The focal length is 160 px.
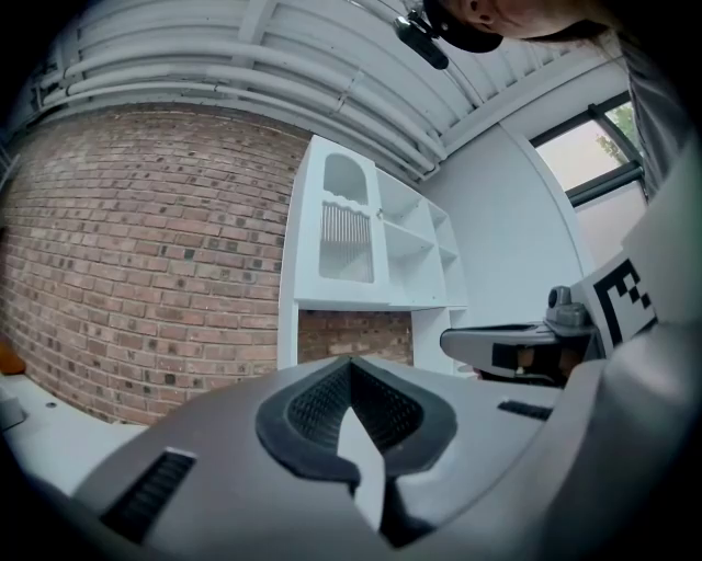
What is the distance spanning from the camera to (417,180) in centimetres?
161.2

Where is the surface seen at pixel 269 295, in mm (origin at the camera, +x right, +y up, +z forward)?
(-326, -62, 620)

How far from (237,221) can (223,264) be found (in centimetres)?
19.8

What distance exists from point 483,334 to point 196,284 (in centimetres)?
76.2

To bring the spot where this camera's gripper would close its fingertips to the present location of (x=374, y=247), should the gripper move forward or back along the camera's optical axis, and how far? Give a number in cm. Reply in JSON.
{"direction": "forward", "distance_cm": 43.1}

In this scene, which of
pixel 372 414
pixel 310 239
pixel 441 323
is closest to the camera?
pixel 372 414

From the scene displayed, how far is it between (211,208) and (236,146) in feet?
1.453

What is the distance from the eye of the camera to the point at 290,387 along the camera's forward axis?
0.069 metres

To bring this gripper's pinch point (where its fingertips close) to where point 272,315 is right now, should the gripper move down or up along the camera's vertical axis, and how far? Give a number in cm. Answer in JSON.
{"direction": "down", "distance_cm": 8.6}

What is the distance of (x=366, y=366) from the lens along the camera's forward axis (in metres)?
0.094

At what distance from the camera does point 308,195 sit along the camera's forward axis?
445 millimetres

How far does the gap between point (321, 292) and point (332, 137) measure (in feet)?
4.383

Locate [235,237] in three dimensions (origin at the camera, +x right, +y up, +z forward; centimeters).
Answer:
(-47.5, 17.5, 58.9)

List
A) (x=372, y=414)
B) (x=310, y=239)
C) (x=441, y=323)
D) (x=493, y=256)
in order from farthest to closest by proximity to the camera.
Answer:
(x=493, y=256) → (x=441, y=323) → (x=310, y=239) → (x=372, y=414)

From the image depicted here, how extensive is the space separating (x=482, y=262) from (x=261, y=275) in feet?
4.769

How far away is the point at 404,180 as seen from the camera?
1.501 meters

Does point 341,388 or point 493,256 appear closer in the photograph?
point 341,388

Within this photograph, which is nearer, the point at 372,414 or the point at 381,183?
the point at 372,414

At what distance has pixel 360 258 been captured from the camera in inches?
21.08

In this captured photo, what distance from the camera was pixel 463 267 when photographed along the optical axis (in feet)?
3.968

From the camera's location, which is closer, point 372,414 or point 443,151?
point 372,414

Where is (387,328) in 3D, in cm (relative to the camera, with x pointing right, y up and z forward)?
(21.2, -28.0, 91.9)

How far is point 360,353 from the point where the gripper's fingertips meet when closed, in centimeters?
74.5

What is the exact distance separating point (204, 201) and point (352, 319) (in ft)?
2.875

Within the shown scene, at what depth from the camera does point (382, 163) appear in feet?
4.432

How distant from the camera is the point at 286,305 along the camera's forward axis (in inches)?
16.93

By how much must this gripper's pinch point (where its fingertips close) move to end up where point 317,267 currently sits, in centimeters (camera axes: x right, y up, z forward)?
(-9.2, 8.3, 29.9)
